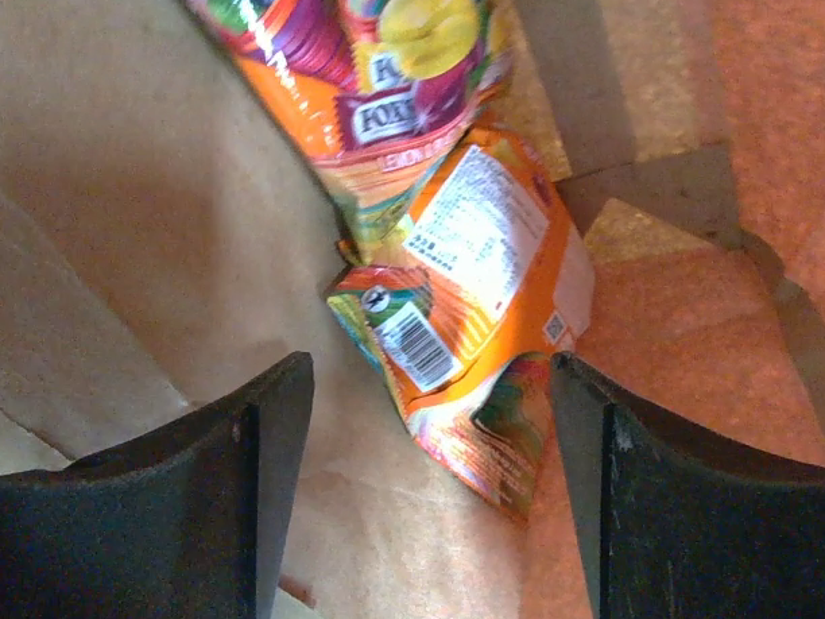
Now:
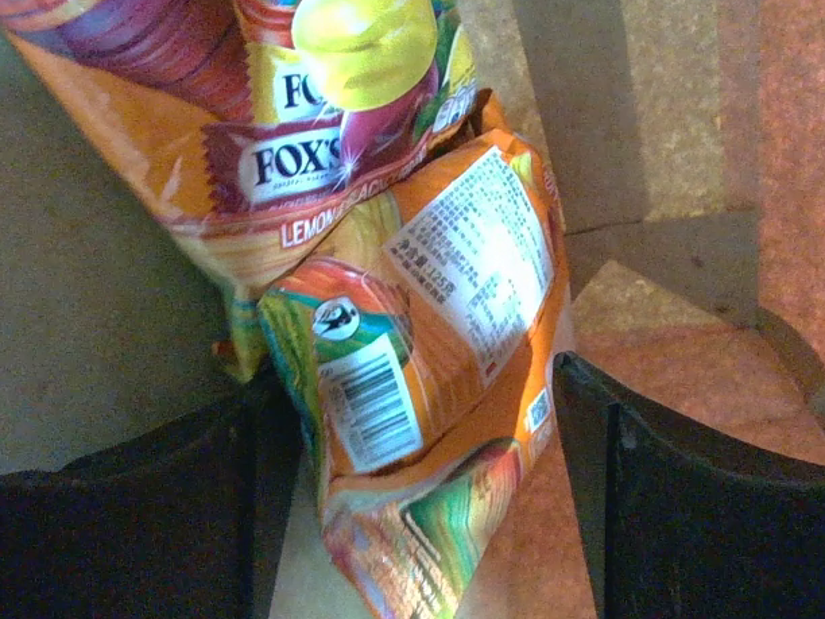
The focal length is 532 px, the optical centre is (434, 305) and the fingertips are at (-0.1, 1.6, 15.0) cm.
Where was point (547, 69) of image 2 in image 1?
[544, 43]
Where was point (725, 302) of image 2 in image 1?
[713, 227]
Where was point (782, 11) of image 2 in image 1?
out of view
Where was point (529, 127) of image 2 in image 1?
[533, 92]
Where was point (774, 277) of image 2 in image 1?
[748, 200]
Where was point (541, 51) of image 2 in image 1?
[538, 30]
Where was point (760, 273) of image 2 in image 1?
[738, 198]
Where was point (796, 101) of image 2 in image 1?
[738, 51]
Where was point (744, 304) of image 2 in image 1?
[728, 227]
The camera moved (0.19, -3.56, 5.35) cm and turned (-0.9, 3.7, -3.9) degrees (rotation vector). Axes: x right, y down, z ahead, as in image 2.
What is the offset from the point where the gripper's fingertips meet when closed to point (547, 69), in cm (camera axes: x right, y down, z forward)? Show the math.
Match in image 1: (544, 43)
Lens distortion: small
With the camera's turn undone = (544, 43) rotated by (0.9, -3.7, 3.9) degrees = (527, 43)
Parallax in y = 43 - 69 = -26 px
Pixels from centre = 43 - 305 = -262 px
Depth = (focal length * move down - pixels from centre * move ahead) / parallax = (532 * (-3.56) - (-262) * 5.35) / (-26) = (-1893.92 - (-1401.7)) / (-26) = -492.22 / (-26) = 18.9 cm
Right of the camera = (x - centre x) * depth / focal length = (547 - 434) * 18.9 / 532 = 4.0 cm
Down from the camera = (y - centre y) * depth / focal length = (69 - 305) * 18.9 / 532 = -8.4 cm
From the fingertips = (right, down, depth) - fingertips = (4.0, -8.4, 18.9) - (-0.1, 1.6, 15.0) = (4.1, -10.0, 3.9) cm
Between the fingers? no
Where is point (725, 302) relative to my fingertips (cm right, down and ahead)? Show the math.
Match in image 1: (713, 227)
Lens distortion: small
With the camera's turn undone = (713, 227) rotated by (0.9, -3.7, 3.9) degrees = (676, 238)
Parallax in y = 238 - 302 = -64 px
Pixels from centre = 238 - 305 = -67 px
Depth = (focal length * move down - pixels from centre * move ahead) / parallax = (532 * (-3.56) - (-67) * 5.35) / (-64) = (-1893.92 - (-358.45)) / (-64) = -1535.47 / (-64) = 24.0 cm
Right of the camera = (x - centre x) * depth / focal length = (725 - 434) * 24.0 / 532 = 13.1 cm
Down from the camera = (y - centre y) * depth / focal length = (302 - 305) * 24.0 / 532 = -0.1 cm
From the fingertips = (right, down, depth) - fingertips = (13.1, -0.1, 24.0) - (-0.1, 1.6, 15.0) = (13.2, -1.7, 9.0) cm
Between the fingers? no
